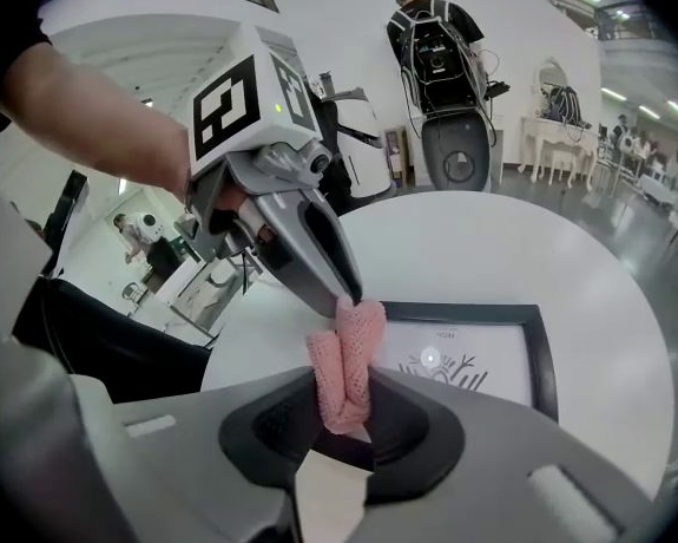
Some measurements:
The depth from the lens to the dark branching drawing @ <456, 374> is 9.6 cm.
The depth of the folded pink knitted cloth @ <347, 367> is 8.2 cm.
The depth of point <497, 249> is 15.8 cm.
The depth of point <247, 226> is 10.7 cm.
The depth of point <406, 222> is 23.8 cm.
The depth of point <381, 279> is 18.5 cm.
